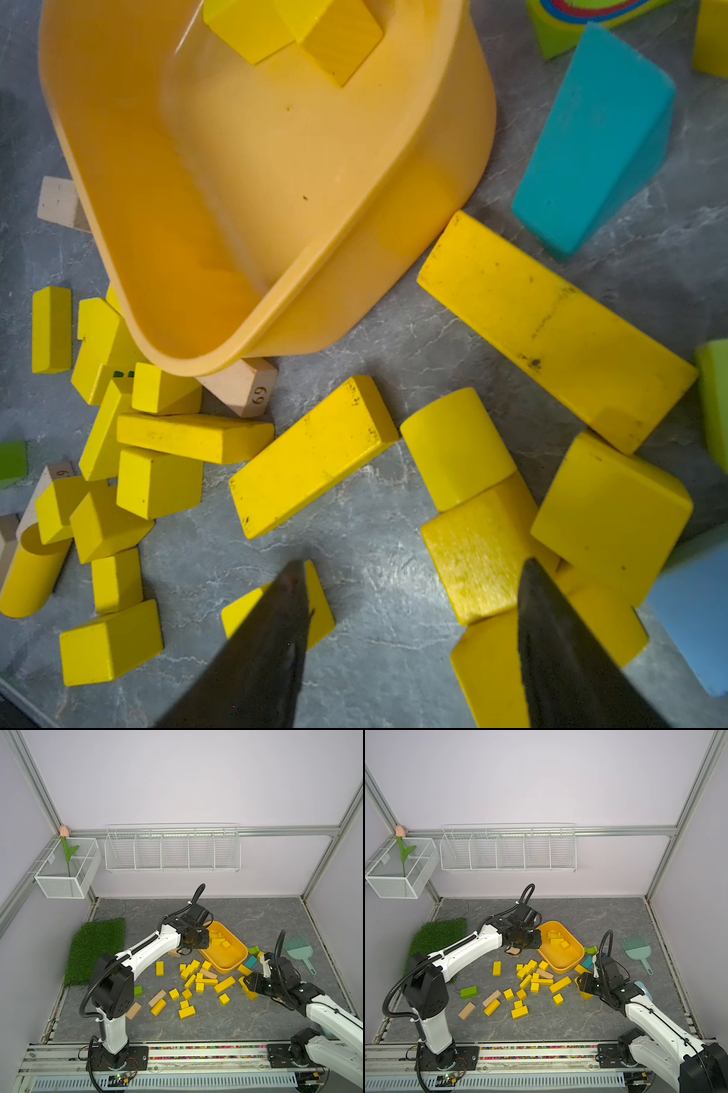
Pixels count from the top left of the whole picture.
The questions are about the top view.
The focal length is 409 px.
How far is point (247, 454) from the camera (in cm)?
19.3
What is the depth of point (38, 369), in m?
0.32
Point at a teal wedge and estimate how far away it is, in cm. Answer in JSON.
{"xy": [591, 137], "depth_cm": 11.6}
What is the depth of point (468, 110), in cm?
12.1
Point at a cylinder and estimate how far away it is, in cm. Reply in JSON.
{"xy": [457, 444], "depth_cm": 13.2}
